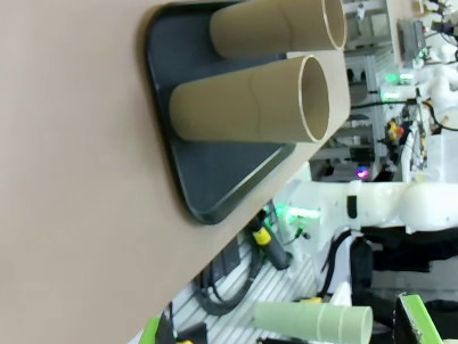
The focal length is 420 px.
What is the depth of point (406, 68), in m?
2.383
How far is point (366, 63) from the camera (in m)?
2.274
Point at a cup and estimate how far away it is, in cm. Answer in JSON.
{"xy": [302, 17], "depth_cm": 44.2}
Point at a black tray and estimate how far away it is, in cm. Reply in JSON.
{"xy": [215, 173], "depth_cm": 51.7}
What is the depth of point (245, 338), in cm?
85.3
